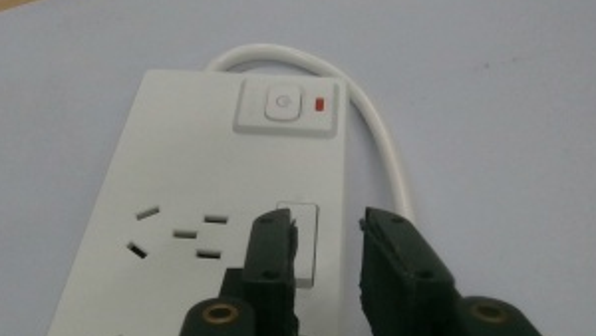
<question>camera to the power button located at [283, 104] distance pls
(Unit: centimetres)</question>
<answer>16.5 centimetres</answer>
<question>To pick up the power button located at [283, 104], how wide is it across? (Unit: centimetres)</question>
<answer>1.3 centimetres</answer>
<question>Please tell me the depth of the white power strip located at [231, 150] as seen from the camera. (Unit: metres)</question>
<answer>0.158 metres</answer>
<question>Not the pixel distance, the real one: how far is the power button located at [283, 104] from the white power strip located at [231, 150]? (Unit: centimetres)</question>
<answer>2.8 centimetres</answer>
